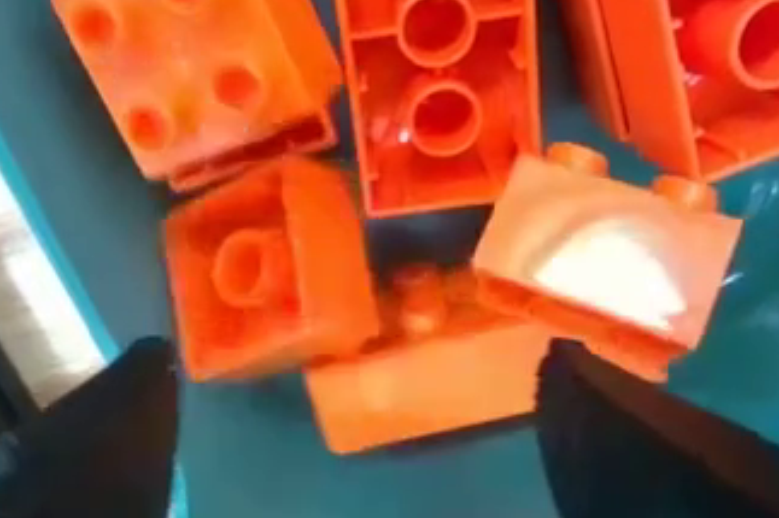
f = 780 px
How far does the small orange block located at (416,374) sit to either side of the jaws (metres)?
My estimate is 0.013 metres to the right.

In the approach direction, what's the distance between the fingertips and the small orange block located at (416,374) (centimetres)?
The small orange block located at (416,374): 2.8 centimetres.

